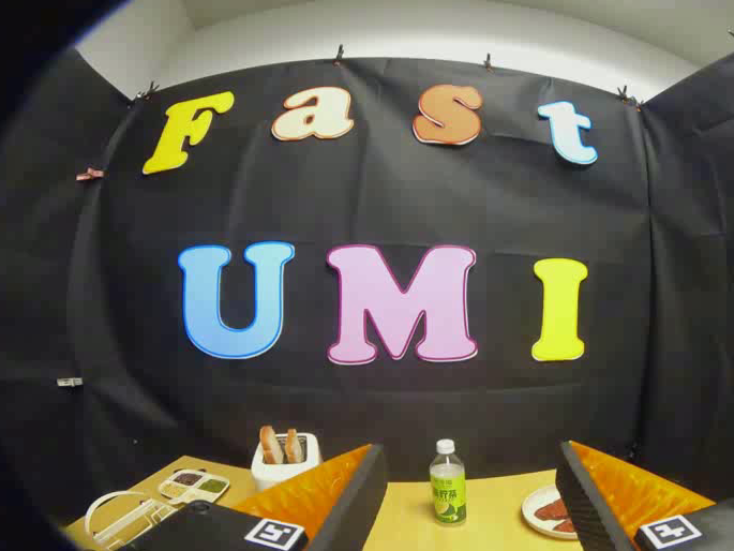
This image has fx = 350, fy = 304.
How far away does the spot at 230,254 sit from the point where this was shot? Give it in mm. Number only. 855
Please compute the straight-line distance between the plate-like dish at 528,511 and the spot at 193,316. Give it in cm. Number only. 90.9
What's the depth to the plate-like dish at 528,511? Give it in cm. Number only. 45.2
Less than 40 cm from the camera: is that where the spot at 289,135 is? No.
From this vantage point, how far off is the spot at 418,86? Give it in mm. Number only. 905
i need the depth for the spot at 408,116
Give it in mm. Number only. 891
